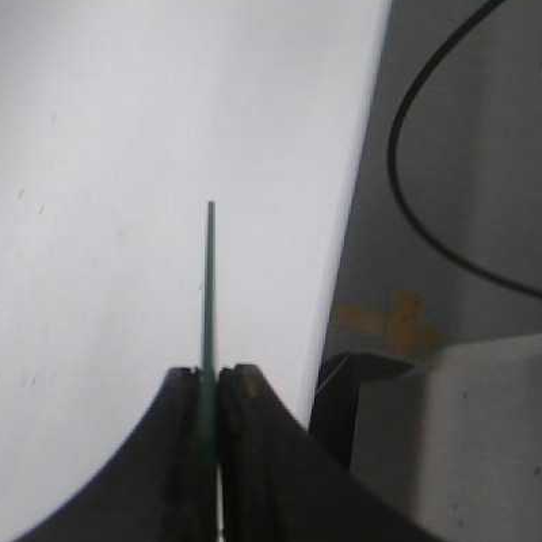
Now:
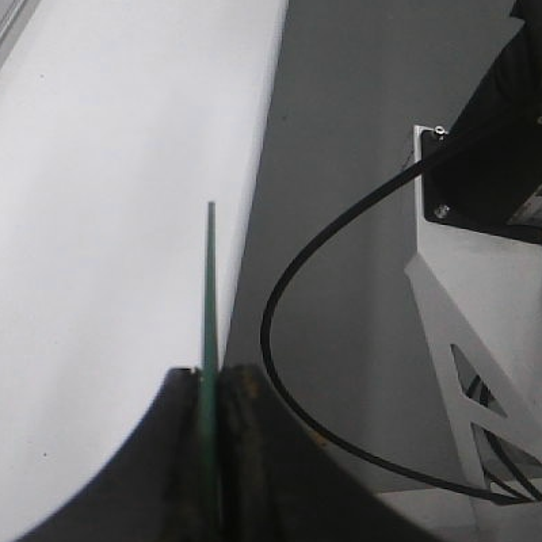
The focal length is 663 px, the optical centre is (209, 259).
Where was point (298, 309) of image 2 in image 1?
[398, 170]
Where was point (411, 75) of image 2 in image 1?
out of view
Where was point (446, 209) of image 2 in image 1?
out of view
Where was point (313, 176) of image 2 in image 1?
[424, 33]
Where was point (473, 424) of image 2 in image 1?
out of view
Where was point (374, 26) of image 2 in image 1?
out of view
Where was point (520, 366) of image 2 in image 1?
out of view
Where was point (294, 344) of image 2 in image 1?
[392, 205]
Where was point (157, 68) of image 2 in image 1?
out of view
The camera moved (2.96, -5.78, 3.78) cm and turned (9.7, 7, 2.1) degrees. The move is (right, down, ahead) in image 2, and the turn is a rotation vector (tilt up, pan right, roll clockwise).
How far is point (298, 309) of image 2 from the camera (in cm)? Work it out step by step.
Match in image 1: (398, 170)
Lens distortion: small
Corrected for the turn = (398, 170) rotated by (-9.7, -7, -2.1) degrees = (310, 279)
Disparity in y = 279 - 309 = -30 px
Pixels from centre = 279 - 259 = 20 px
Depth = (focal length × move down - pixels from centre × move ahead) / disparity = (663 × (-5.78) - 20 × 3.78) / (-30) = (-3832.14 - 75.6) / (-30) = -3907.74 / (-30) = 130.3 cm
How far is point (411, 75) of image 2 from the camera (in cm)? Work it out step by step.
Match in image 1: out of view, so can't triangulate
Estimated depth ≈ 177.6 cm
